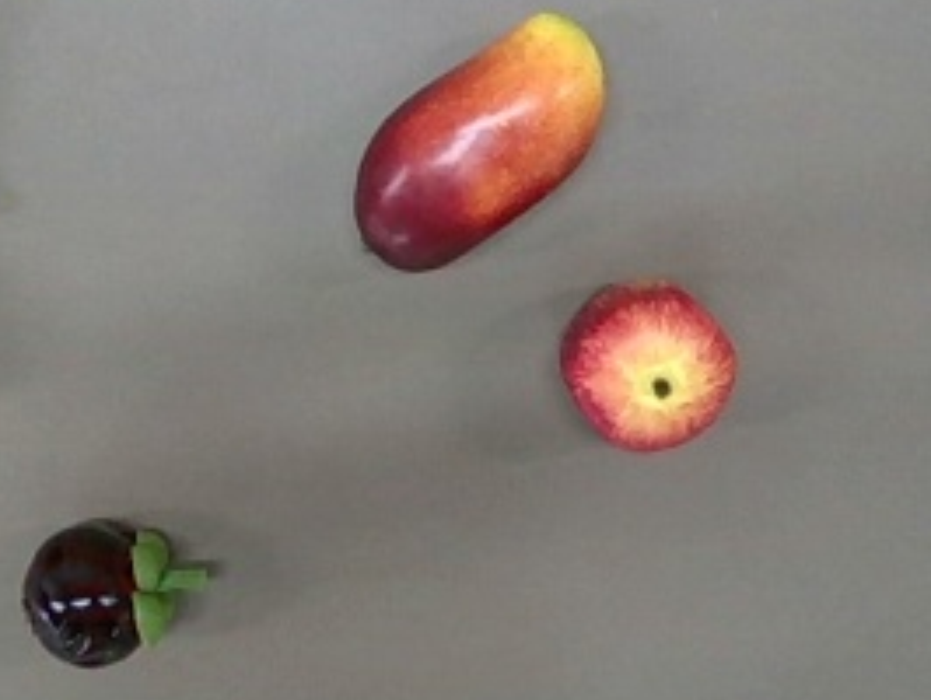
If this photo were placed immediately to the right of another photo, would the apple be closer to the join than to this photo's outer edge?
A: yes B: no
B
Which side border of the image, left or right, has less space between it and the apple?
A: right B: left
A
